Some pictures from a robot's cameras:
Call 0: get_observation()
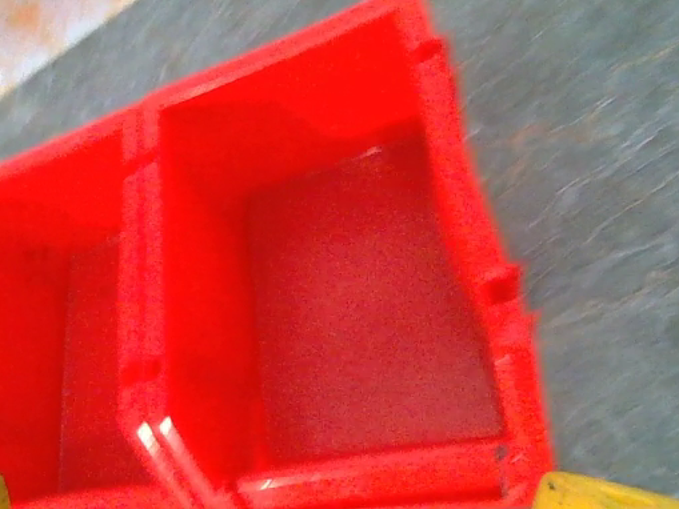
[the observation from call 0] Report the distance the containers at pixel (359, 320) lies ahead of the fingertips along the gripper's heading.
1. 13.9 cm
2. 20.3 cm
1

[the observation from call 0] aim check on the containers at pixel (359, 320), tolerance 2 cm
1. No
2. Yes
1

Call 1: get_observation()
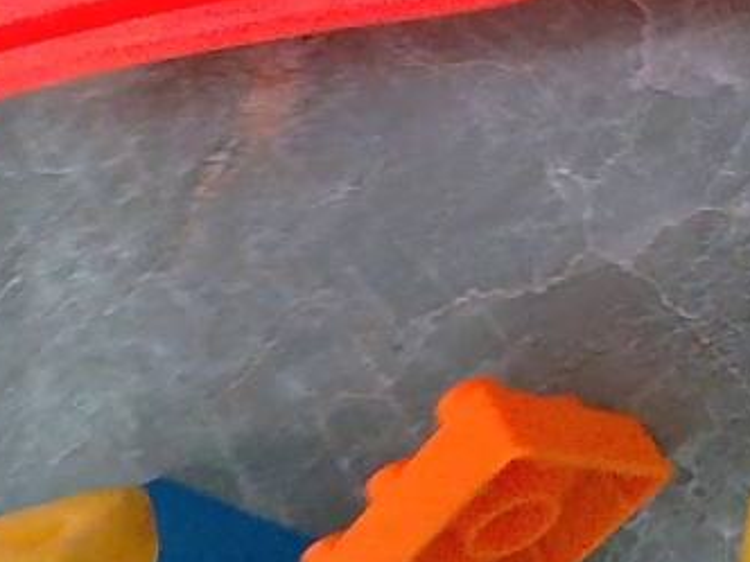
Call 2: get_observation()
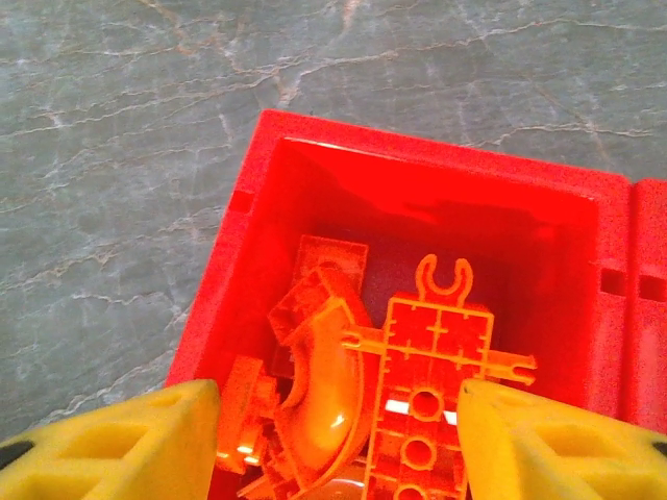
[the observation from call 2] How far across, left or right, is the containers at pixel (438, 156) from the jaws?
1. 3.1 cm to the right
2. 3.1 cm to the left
1

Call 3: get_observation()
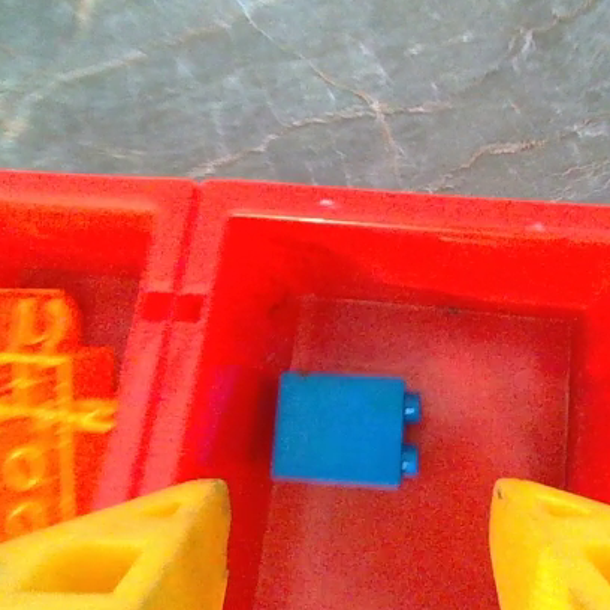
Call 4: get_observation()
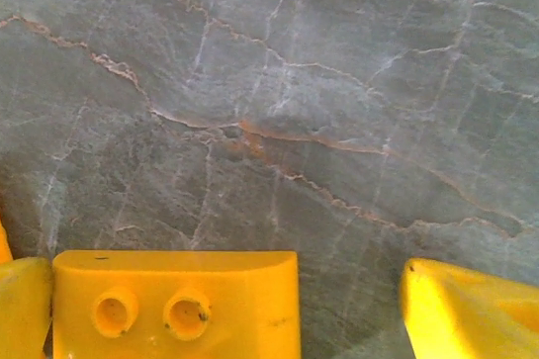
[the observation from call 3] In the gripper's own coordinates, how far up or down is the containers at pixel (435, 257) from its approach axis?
1.2 cm up

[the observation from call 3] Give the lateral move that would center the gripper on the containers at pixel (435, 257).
2.0 cm to the right

